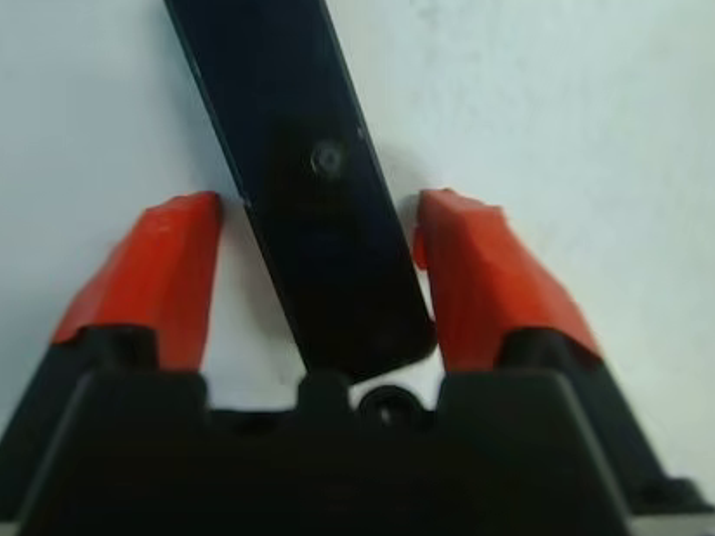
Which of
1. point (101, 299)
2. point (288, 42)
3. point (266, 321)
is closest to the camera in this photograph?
point (101, 299)

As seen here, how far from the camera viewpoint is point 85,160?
10.8 cm

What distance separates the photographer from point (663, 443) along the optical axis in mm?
138

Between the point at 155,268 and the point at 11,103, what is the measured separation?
0.193 feet

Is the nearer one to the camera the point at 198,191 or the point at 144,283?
the point at 144,283

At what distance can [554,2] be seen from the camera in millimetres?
112

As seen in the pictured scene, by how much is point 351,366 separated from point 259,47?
0.220ft

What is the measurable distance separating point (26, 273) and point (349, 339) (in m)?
0.074

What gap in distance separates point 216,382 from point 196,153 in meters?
0.054

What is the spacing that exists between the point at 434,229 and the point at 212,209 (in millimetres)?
46

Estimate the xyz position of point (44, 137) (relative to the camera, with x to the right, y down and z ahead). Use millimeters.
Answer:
(-68, -28, 106)

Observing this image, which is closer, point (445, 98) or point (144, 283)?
point (144, 283)

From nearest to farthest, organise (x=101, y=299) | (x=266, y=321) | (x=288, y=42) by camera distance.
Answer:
1. (x=101, y=299)
2. (x=288, y=42)
3. (x=266, y=321)

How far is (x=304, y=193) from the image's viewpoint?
102 millimetres

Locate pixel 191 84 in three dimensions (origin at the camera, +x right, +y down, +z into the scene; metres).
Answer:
(-0.035, -0.039, 0.107)

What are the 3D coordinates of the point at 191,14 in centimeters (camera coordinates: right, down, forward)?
(-3.1, -4.7, 9.3)

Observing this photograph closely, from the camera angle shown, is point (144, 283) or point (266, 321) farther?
point (266, 321)

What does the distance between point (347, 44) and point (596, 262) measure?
7.6 centimetres

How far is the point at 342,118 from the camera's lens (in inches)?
3.92

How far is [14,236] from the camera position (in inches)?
4.29

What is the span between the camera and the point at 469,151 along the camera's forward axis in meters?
0.116

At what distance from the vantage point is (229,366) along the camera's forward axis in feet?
0.398

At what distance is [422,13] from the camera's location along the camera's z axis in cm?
10.9
